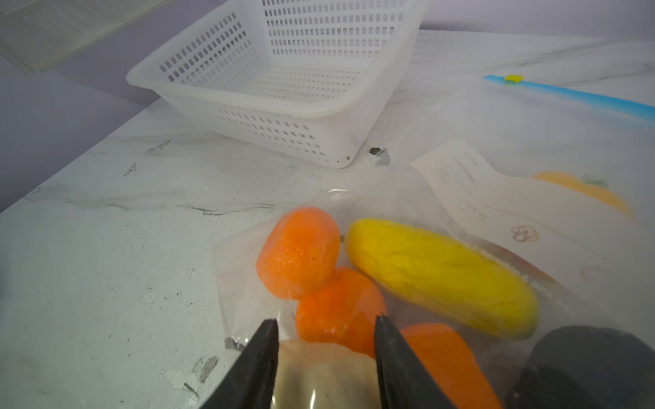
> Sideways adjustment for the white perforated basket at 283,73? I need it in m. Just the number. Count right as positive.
-0.068
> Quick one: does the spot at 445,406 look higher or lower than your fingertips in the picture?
lower
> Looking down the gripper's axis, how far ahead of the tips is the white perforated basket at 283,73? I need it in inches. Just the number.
16.0
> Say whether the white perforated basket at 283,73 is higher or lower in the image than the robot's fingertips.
higher
